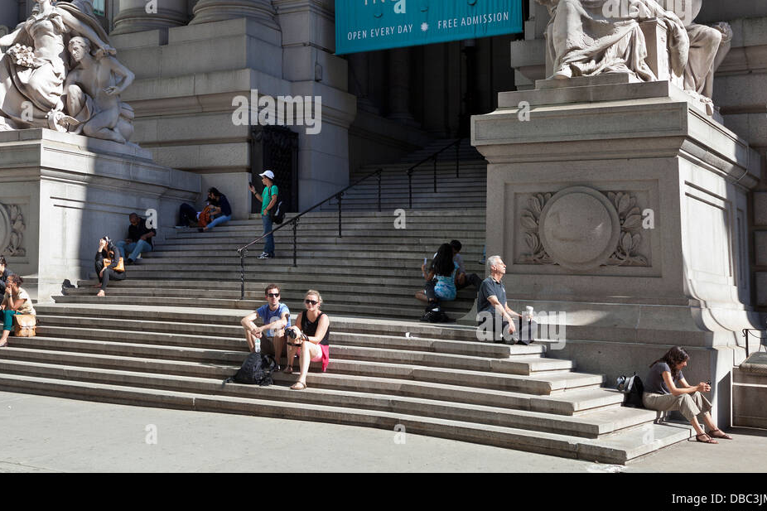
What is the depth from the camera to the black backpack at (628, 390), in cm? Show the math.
Edges: (633, 374), (633, 407)
True span across the line of sight ≈ 37.6 cm
Apparent span = 407 − 374 = 33 px
Focal length ≈ 1050 px
Depth = focal length × true span ÷ apparent span = 1050 × 37.6 ÷ 33 = 1196.4 cm
